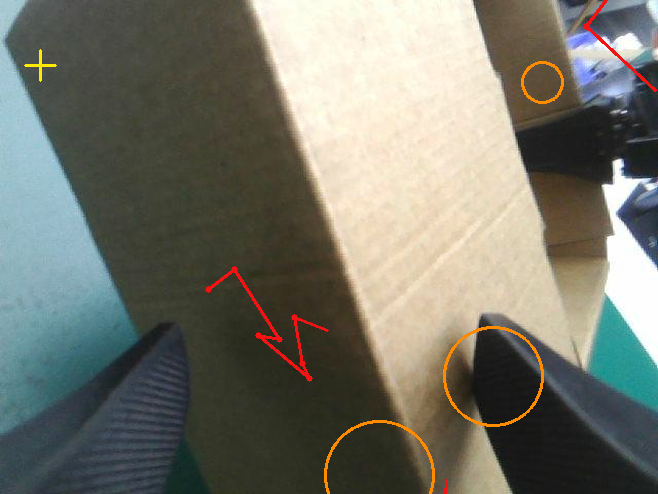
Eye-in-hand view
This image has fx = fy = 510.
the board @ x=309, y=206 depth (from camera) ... 9 centimetres.
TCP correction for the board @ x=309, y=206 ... Left by 0 centimetres / up by 4 centimetres.
